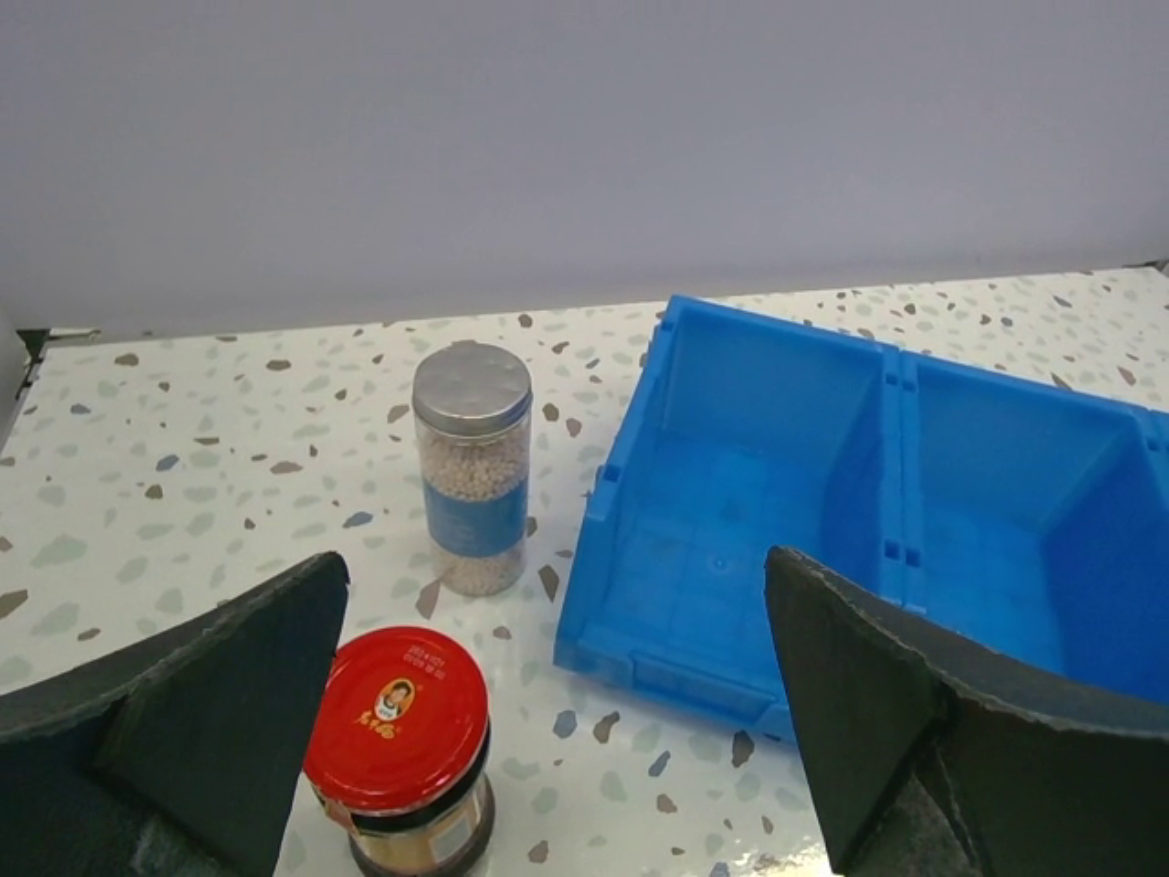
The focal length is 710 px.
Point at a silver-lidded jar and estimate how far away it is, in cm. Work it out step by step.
Pixel: (472, 388)
Edge pixels: (422, 468), (528, 468)
Span in pixels = 528 - 422 = 106 px
Actual span ≈ 5.4 cm
Distance from the camera = focal length · actual span / span in pixels = 710 · 5.4 / 106 = 36.2 cm
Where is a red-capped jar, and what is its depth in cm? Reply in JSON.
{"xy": [395, 759], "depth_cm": 23.3}
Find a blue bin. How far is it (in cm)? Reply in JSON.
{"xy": [996, 503], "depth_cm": 50.0}
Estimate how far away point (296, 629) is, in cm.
12.3
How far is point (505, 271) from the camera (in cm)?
64.3
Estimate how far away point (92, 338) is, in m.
0.577
